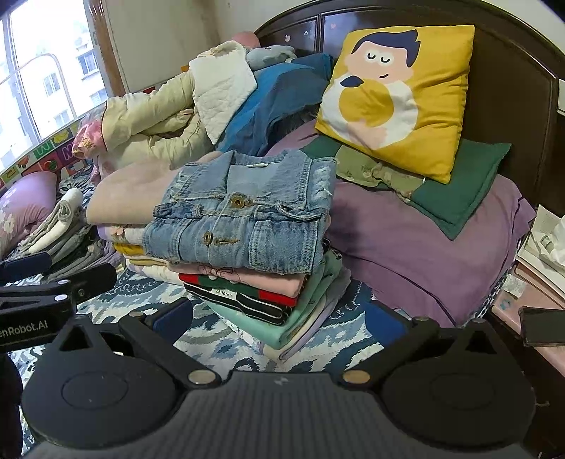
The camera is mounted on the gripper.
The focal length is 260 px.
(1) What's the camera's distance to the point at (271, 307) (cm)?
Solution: ~31.3 centimetres
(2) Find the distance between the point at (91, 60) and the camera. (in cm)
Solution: ~114.4 centimetres
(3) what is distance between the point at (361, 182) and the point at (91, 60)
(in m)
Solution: ~1.945 metres
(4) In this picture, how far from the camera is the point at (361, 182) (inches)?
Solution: ~20.1 inches
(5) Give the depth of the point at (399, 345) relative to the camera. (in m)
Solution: ~0.068 metres
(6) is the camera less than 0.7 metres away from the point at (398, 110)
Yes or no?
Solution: yes
